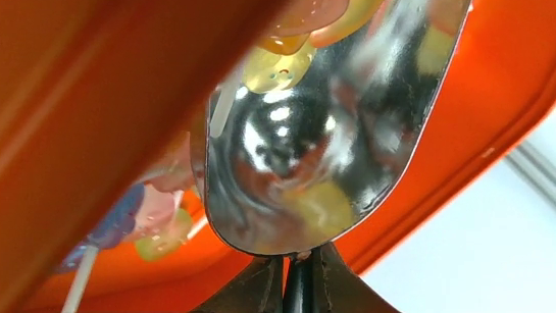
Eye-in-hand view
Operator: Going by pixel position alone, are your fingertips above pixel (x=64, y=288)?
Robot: Yep.
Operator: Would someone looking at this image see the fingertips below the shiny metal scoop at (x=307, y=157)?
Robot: Yep.
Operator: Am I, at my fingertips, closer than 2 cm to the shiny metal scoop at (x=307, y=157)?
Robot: Nope.
